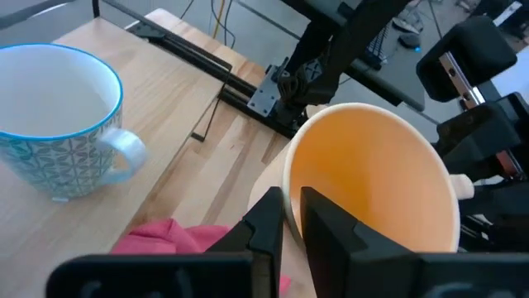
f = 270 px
- To separate the orange mug at [360, 156] from the white patterned mug at [52, 150] by inserting the gripper between them, on which side of the white patterned mug at [52, 150] does it enter in the image, right or left?
- Right
- To crop the orange mug at [360, 156] out of this picture while leaving the white patterned mug at [52, 150] in, which edge, right or left, should the crop come from?
- Right
